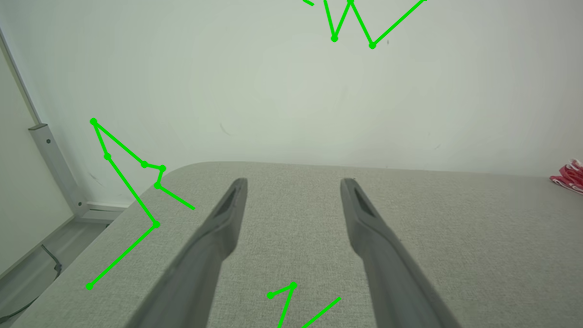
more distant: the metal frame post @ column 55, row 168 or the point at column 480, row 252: the metal frame post @ column 55, row 168
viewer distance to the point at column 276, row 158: 65.0 centimetres
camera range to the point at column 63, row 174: 66.6 centimetres
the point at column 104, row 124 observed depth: 64.4 centimetres
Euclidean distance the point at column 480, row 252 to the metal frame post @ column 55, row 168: 98.1 centimetres
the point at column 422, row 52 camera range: 51.2 centimetres
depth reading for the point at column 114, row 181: 73.0 centimetres
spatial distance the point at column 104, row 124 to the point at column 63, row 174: 20.6 centimetres
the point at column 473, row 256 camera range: 27.0 centimetres
